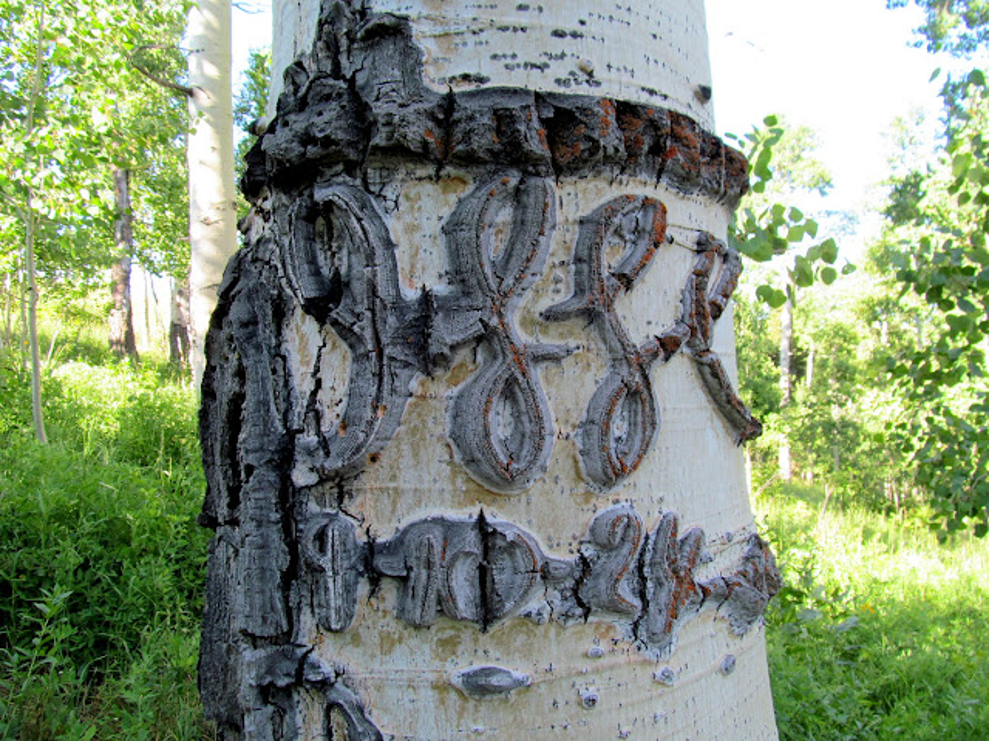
Estimate depth: the carved date inscription. -> 50.5 centimetres
How far away does the carved loop shape located at (509, 363) sit from the point where this was shot? -> 50.5 centimetres
The spot at (493, 138) is how far from the camera? -> 50.6 centimetres
Tell me the distance from the camera to the spot at (671, 371). -> 52.4 centimetres
What depth does the camera see the spot at (354, 633) at? -> 50.8 centimetres
Say the depth of the spot at (215, 632). -> 53.7 centimetres
Between the carved date inscription located at (540, 579) and the carved loop shape located at (509, 363), how far is it? -> 12.3 centimetres
